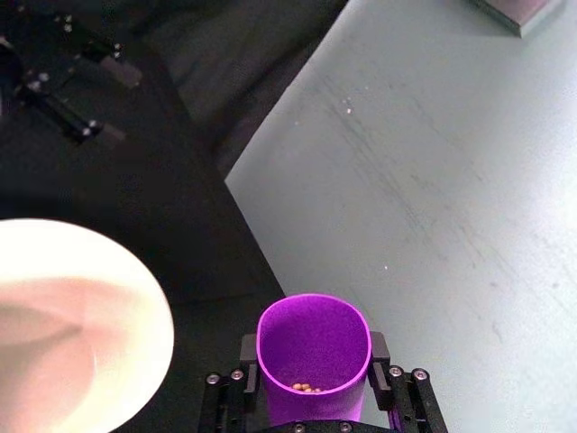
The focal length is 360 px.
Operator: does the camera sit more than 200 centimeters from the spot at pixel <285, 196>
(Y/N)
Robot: N
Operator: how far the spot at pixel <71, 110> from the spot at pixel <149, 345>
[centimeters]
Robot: About 18.7 centimeters
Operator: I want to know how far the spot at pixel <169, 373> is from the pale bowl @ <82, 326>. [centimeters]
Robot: About 9.0 centimeters
